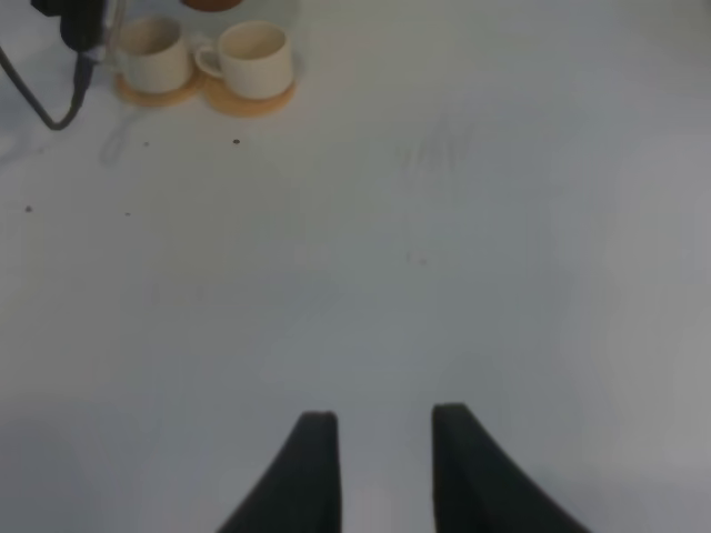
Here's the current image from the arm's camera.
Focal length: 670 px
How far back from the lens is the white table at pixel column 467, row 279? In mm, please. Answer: 421 mm.
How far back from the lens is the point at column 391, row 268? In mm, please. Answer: 428 mm.
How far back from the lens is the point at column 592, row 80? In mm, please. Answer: 541 mm.
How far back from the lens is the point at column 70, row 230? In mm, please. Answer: 454 mm.
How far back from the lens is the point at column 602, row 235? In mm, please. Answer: 440 mm.
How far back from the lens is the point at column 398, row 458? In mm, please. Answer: 350 mm.
